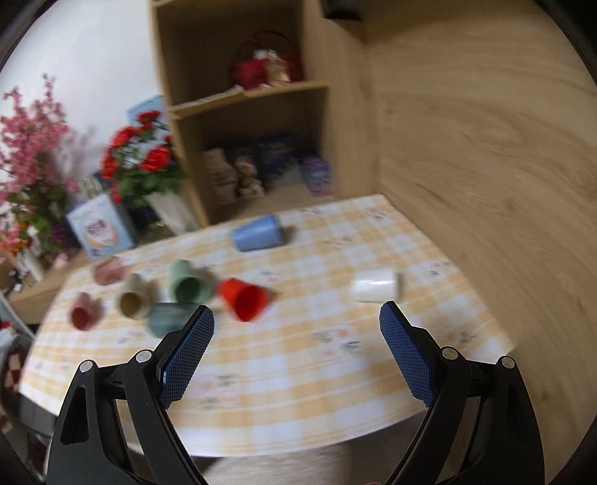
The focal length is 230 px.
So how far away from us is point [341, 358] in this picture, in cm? 28.9 centimeters
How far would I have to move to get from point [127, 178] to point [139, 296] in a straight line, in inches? 11.9 inches
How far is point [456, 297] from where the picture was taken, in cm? 32.5 centimeters
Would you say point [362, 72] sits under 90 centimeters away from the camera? Yep
